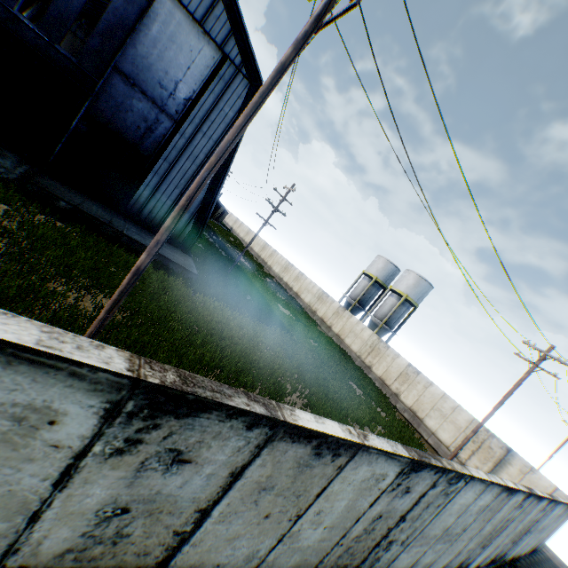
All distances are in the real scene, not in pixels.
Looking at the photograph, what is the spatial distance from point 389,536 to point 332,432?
3.50 meters

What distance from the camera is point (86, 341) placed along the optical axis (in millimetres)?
1623

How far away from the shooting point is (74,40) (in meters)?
45.2

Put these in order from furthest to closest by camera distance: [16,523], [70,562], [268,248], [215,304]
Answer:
[268,248] > [215,304] > [70,562] > [16,523]

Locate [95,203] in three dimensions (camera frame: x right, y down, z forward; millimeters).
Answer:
(-9956, -4240, 14992)

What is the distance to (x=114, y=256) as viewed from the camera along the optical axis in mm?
11938

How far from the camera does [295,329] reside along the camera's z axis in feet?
77.0

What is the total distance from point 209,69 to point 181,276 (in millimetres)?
11379

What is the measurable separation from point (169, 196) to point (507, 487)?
62.4ft

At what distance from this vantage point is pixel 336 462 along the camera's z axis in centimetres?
296

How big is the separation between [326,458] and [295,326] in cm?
2162

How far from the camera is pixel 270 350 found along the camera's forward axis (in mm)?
14445

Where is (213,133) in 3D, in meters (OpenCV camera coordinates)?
(-4.18, -8.91, 16.81)

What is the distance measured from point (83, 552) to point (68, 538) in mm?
233

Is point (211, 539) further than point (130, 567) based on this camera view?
Yes

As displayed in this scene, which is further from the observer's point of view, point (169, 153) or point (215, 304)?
point (169, 153)

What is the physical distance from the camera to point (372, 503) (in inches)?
149

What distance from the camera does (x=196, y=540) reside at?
255 cm

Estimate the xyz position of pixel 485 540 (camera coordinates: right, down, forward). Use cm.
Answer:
(580, 741, 820)

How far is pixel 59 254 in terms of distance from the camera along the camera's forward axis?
9219 mm

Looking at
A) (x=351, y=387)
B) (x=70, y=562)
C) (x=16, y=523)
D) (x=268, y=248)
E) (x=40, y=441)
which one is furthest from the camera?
(x=268, y=248)

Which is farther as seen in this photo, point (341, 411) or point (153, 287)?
point (341, 411)

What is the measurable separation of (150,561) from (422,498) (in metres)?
4.05
